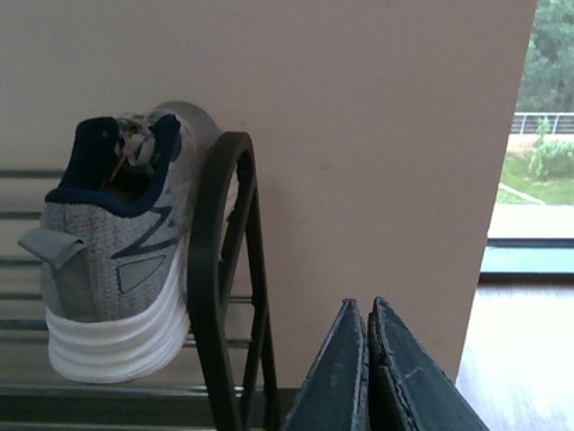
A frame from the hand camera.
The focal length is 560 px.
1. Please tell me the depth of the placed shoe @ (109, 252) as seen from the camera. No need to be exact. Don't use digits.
twenty-nine centimetres
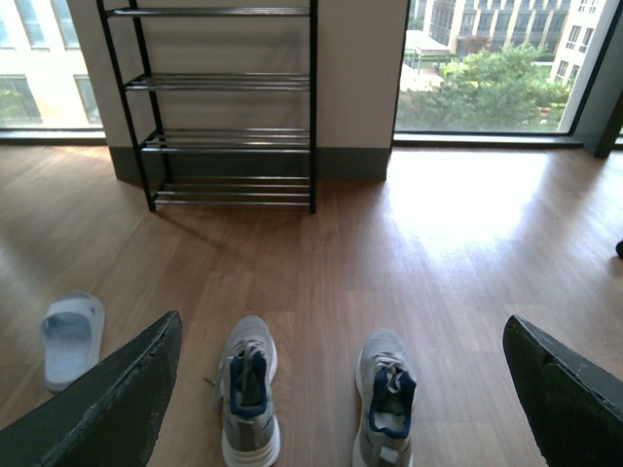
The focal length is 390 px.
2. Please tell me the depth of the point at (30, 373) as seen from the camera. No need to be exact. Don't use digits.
sixty-nine centimetres
